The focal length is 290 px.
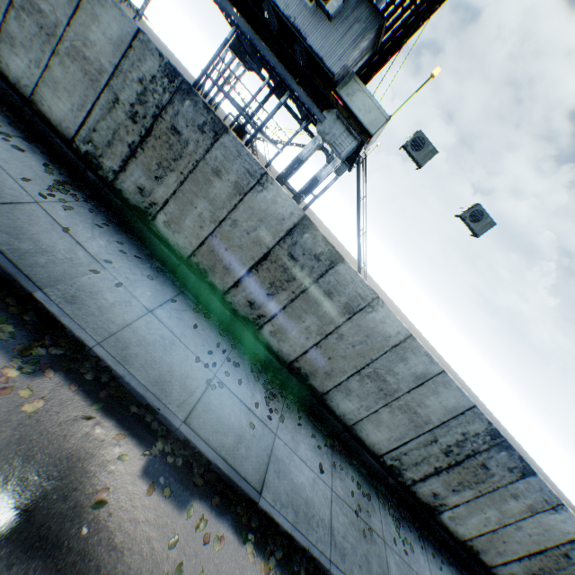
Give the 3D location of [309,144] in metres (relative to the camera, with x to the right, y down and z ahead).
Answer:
(0.79, -5.16, 10.36)

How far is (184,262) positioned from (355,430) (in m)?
6.27

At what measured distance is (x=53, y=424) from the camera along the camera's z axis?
366 cm

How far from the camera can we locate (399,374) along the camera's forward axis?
23.1 feet

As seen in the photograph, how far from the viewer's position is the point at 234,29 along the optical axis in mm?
11656

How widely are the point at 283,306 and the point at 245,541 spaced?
14.2 feet

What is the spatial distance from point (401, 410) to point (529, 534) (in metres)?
5.17

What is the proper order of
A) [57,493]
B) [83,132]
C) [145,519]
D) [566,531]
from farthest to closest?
[566,531] > [83,132] > [145,519] > [57,493]

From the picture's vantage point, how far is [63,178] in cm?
652

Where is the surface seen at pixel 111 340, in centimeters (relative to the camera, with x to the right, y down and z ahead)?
(-293, 89, 479)

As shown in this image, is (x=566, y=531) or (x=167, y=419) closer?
(x=167, y=419)

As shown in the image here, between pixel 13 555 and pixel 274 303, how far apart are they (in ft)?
17.4

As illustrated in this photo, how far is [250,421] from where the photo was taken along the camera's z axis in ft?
19.5

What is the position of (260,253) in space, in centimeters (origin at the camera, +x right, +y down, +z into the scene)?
(-64, -78, 669)

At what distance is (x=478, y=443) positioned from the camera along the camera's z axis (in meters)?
7.24

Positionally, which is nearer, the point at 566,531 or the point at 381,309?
the point at 381,309

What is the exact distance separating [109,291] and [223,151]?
144 inches

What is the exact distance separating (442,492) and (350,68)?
12.7m

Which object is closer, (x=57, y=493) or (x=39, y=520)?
(x=39, y=520)

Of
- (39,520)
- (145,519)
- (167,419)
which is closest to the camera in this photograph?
(39,520)

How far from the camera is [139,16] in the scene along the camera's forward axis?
11008 millimetres

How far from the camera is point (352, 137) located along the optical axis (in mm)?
10039

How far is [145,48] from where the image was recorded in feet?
19.0
